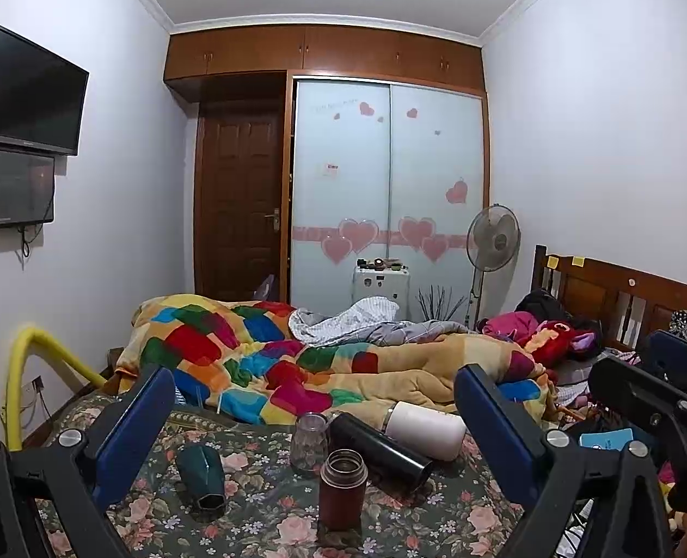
When point (543, 222) and the black flask located at (380, 449) are compared by camera distance, the farther is point (543, 222).
The segment joining the brown flask located at (343, 490) and point (405, 345) has a length of 0.713 m.
The depth of the brown flask located at (343, 490) is 0.342 m.
The 3D distance between the fan located at (494, 243) and the dark green faceted cup located at (201, 477) comes to 1.978 m.
Between the white flask located at (426, 430) and the dark green faceted cup located at (201, 477), the nearer to the camera turns out to be the dark green faceted cup.
